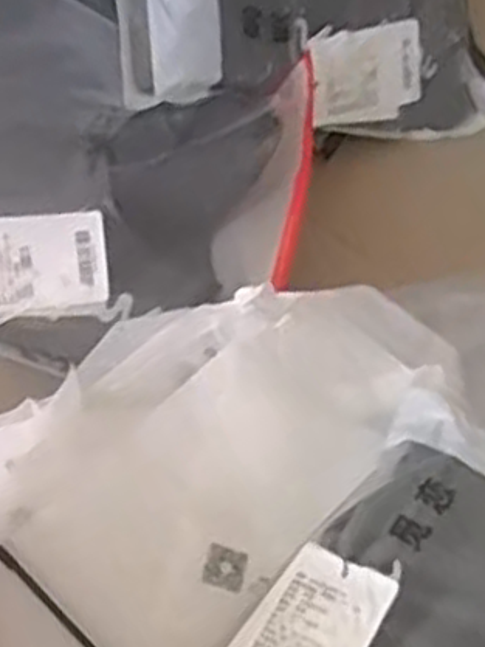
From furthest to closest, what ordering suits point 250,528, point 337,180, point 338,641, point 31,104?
point 337,180 → point 31,104 → point 250,528 → point 338,641

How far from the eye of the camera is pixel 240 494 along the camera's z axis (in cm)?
63.8

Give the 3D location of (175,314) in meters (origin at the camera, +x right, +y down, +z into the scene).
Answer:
(-0.044, -0.005, 0.675)

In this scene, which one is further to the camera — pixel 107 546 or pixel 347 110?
pixel 347 110

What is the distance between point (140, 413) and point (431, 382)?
0.192 metres

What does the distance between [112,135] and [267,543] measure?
29.4cm

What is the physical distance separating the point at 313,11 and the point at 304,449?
1.138 feet

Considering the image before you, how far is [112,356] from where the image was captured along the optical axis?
673 mm

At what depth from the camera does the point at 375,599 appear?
0.565 metres

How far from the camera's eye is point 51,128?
702mm

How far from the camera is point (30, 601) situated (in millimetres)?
600

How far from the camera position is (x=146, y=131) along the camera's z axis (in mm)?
722

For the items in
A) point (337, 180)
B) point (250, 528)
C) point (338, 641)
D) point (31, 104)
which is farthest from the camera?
point (337, 180)

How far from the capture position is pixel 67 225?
0.691 meters

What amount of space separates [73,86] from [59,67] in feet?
0.059

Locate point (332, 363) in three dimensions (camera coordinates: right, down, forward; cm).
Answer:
(5.8, 2.7, 67.5)

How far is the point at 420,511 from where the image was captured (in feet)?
1.967

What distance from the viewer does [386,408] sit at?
2.224 ft

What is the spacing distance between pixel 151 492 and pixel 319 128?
354 millimetres

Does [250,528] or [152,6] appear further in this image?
[152,6]

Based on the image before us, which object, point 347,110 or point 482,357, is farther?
point 347,110

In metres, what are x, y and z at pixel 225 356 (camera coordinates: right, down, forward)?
(-0.011, 0.022, 0.667)

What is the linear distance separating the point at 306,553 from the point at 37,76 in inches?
14.50
